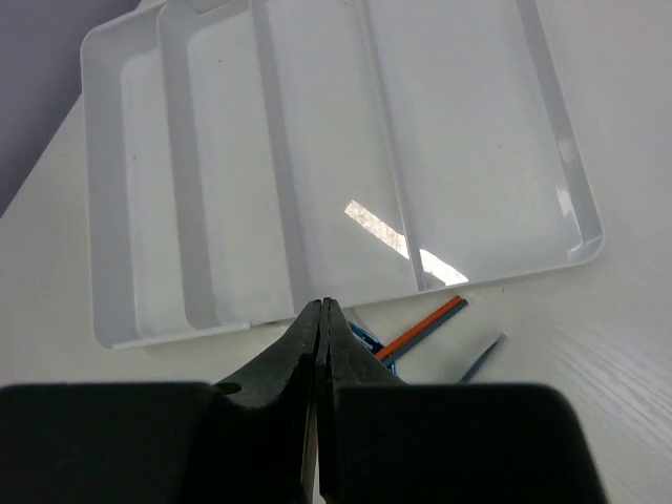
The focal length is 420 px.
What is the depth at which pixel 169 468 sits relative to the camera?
0.030 meters

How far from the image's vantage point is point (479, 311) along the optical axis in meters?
0.261

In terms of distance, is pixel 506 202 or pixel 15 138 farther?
pixel 15 138

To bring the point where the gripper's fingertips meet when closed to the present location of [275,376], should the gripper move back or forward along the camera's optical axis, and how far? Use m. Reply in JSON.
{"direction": "back", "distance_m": 0.069}

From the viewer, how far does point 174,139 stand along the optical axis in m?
0.345

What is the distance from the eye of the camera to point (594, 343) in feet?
0.783

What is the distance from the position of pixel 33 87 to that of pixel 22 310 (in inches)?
8.23

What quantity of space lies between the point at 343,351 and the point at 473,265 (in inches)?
7.47

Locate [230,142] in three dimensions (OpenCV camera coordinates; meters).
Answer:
(-0.086, -0.090, 0.329)

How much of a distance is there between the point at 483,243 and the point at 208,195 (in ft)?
0.690

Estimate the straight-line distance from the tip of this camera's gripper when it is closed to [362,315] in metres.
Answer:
0.138

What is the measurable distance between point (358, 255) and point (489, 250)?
8.6cm

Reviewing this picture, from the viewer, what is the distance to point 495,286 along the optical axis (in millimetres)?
260

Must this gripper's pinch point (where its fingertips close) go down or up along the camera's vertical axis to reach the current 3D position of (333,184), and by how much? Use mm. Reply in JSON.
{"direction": "up", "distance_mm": 70}

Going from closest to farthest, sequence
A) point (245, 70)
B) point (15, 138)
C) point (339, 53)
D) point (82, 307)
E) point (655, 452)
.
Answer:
point (655, 452) → point (339, 53) → point (245, 70) → point (82, 307) → point (15, 138)

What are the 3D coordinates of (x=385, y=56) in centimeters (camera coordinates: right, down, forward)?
(3.5, -14.4, 29.8)

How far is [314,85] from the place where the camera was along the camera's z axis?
31.4 centimetres

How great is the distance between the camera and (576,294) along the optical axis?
9.64 inches

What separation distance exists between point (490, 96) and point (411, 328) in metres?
0.162

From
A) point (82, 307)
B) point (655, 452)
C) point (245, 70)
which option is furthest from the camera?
point (82, 307)

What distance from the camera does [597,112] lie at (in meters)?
0.253

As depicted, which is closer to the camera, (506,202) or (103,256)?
(506,202)

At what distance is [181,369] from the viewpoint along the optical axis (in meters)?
0.327

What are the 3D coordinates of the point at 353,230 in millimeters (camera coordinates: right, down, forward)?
(11, -17, 292)

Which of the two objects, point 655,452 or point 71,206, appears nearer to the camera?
point 655,452

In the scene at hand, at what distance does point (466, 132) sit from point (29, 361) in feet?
1.393

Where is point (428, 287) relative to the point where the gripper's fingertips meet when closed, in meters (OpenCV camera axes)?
(0.064, 0.002, 0.122)
